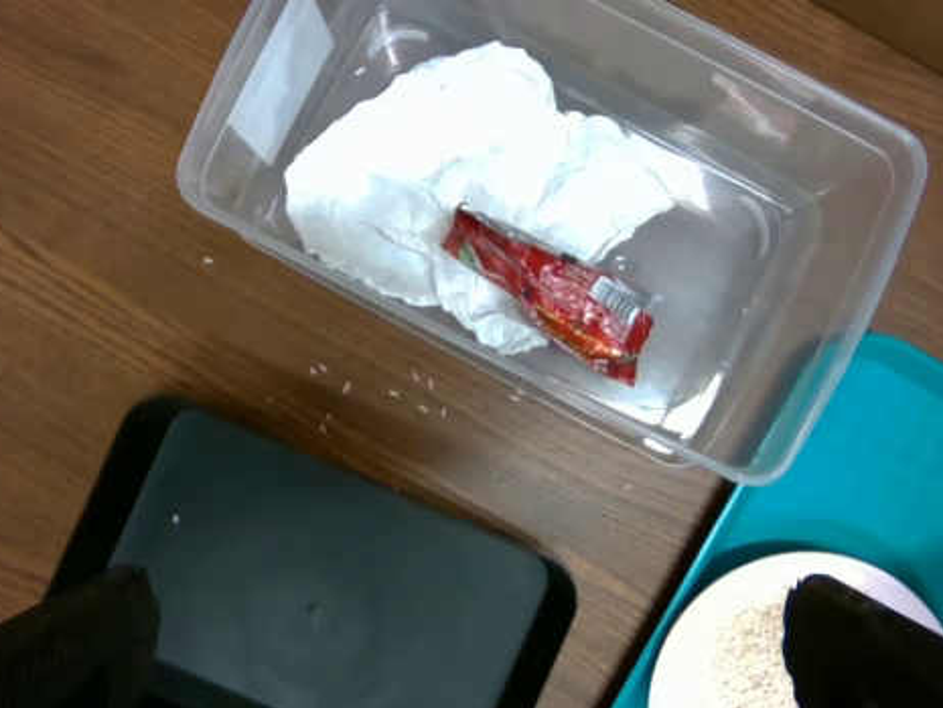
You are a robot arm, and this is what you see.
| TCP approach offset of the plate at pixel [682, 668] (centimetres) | 20.2 |
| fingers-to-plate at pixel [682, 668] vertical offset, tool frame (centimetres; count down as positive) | 26.1 |
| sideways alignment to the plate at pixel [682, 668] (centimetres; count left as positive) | -12.3 |
